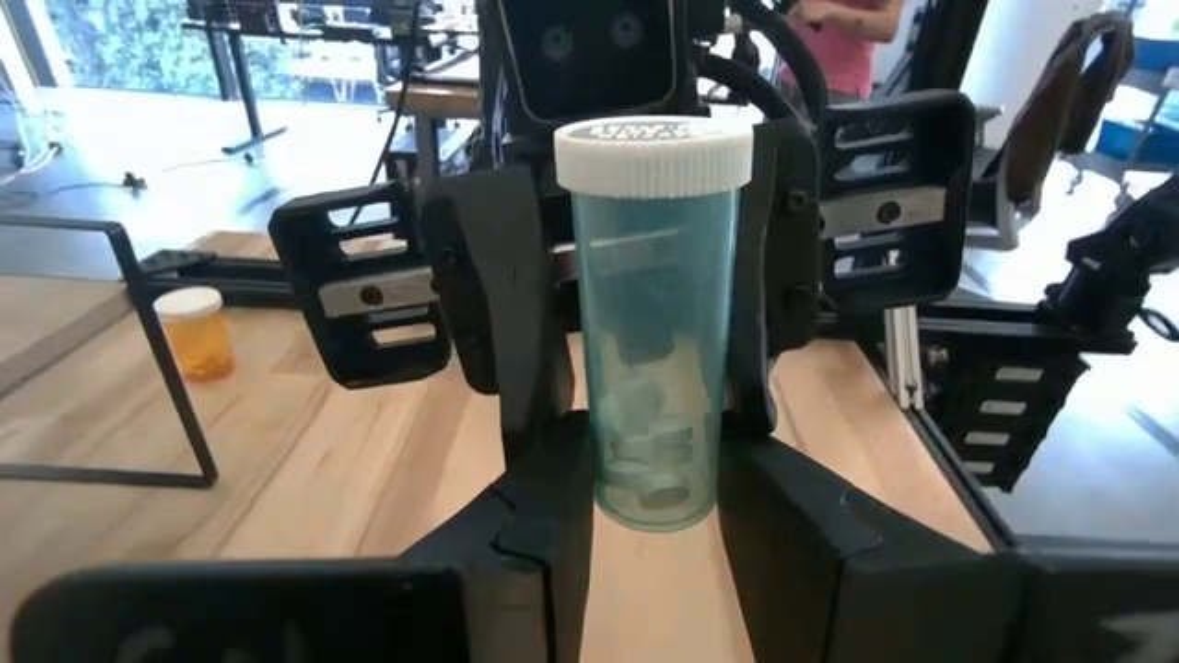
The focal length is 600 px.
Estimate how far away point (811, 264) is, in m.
0.150
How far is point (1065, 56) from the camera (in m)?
1.738
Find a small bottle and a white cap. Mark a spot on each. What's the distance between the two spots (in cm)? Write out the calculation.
Small bottle: at (190, 312), depth ≈ 45.8 cm
White cap: at (645, 155), depth ≈ 7.5 cm
Offset in the image plane ≈ 32.0 cm
Depth offset = 45.8 - 7.5 = 38.3 cm
Straight-line distance = sqrt(offset in the image plane^2 + depth offset^2) = sqrt(32.0^2 + 38.3^2) = 49.9 cm
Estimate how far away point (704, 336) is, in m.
0.087
